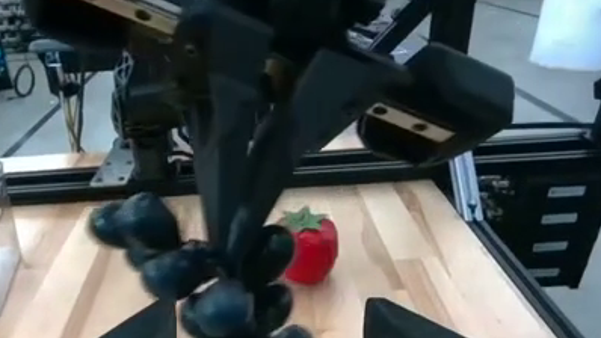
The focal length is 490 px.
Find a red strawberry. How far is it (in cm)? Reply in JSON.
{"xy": [310, 227], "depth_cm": 43.8}
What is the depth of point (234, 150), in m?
0.16
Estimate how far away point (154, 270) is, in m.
0.15
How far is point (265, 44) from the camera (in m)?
0.16
